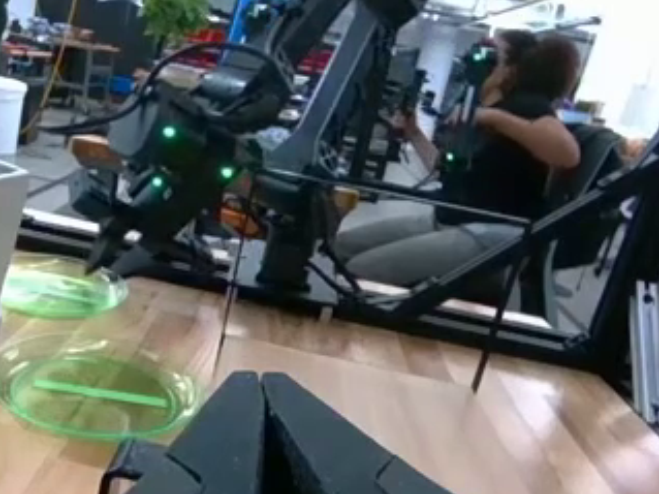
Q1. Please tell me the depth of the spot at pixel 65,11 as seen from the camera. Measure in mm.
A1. It's about 4290 millimetres away.

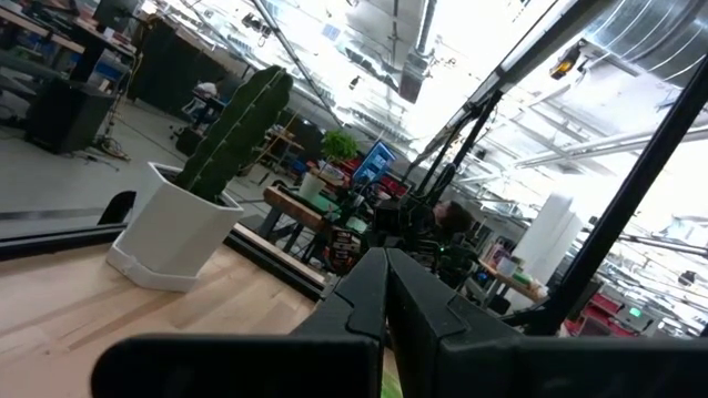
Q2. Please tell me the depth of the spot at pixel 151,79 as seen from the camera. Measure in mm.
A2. It's about 5147 millimetres away.

